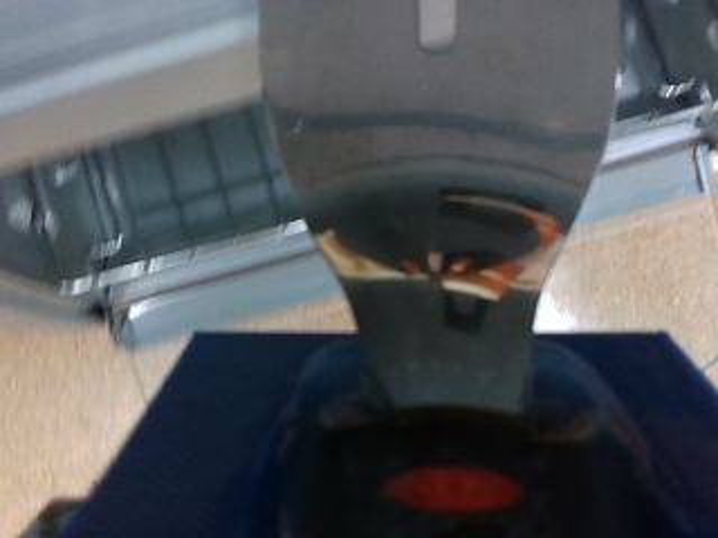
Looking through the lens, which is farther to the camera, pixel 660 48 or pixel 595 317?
pixel 595 317

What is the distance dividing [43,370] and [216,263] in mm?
156

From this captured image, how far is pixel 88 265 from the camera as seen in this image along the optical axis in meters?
0.268

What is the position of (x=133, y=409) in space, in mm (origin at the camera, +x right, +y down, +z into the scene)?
(-134, 80, 391)

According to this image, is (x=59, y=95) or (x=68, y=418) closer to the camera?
(x=59, y=95)

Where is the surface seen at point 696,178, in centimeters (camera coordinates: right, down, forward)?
(14.9, -4.1, 31.6)

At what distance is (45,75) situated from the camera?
0.496 ft

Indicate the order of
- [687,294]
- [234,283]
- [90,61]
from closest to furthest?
[90,61] < [234,283] < [687,294]

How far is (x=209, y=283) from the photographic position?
12.52 inches

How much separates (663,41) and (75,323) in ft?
0.875

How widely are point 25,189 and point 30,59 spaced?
4.90 inches

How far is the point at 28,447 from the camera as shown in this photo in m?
0.391

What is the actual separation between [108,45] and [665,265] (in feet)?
1.060

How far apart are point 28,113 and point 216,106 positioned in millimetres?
41

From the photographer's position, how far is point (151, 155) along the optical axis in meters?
0.307

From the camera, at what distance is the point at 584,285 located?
383 millimetres

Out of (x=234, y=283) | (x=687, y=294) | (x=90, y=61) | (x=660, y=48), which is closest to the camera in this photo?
(x=90, y=61)

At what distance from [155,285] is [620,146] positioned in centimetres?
21.6

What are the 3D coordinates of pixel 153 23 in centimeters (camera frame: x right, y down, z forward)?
(-4.7, -5.3, 14.9)

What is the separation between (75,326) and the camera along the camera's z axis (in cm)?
29.7

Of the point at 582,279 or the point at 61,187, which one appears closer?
the point at 61,187

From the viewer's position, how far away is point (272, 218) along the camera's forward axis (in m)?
0.302

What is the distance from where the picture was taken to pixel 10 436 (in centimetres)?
39.2
